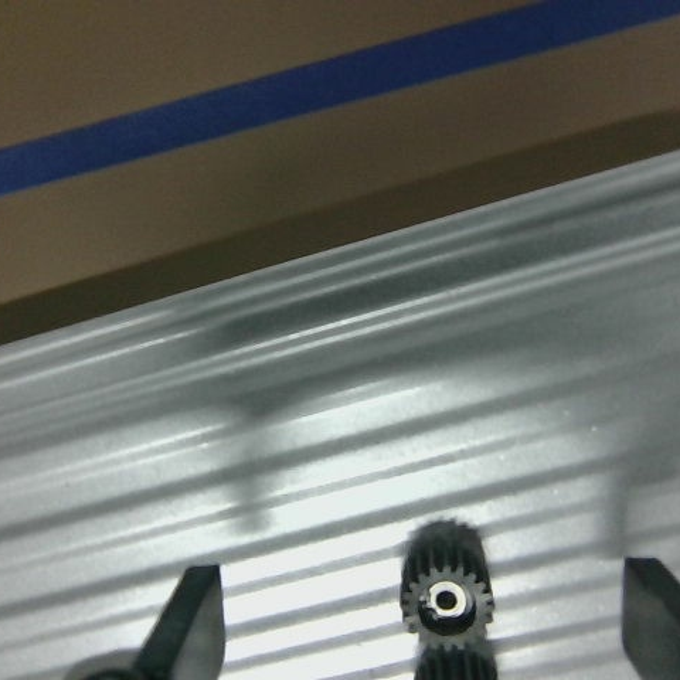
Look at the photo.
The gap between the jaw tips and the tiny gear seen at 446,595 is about 8 mm.
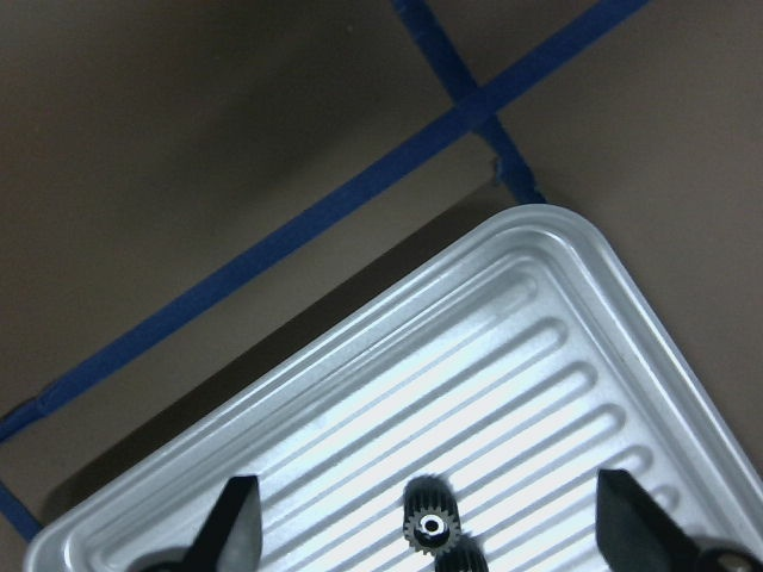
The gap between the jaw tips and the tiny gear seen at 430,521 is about 64 mm.
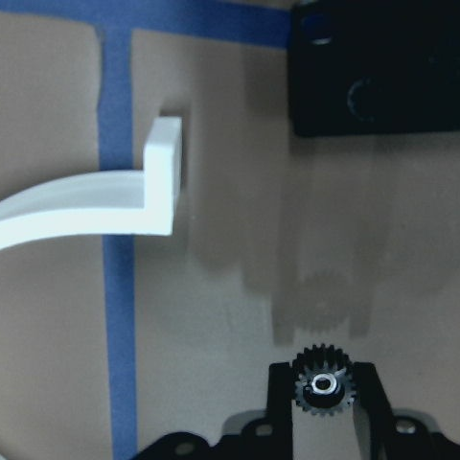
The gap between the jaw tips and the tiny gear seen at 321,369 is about 16 mm.
